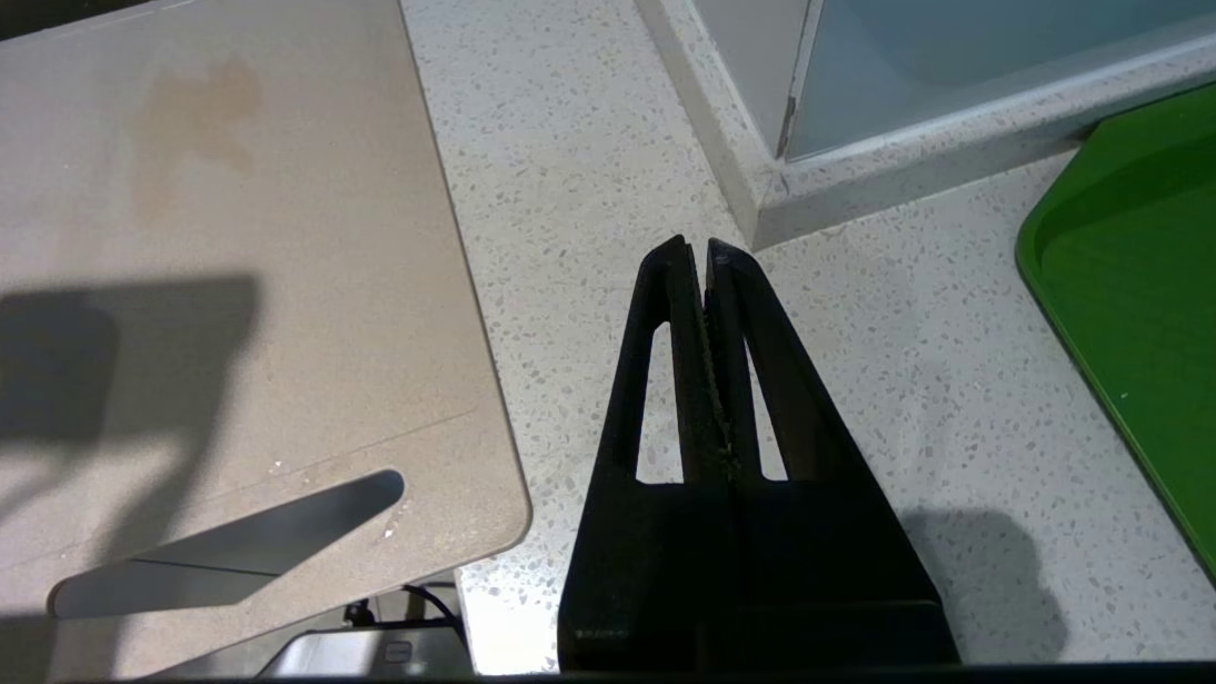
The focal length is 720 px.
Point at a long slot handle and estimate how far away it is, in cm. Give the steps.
Pixel: (240, 539)
Endpoints: (69, 619), (385, 510)
Size in the image = √((385 - 69)² + (619 - 510)²) = 334 px
True size ≈ 13.1 cm
Distance from the camera = focal length × true size / size in the image = 720 × 13.1 / 334 = 28.2 cm
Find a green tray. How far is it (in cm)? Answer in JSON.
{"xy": [1209, 327], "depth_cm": 31.7}
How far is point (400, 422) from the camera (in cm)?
31.5
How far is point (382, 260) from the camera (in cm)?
35.2
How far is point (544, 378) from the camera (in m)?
0.323
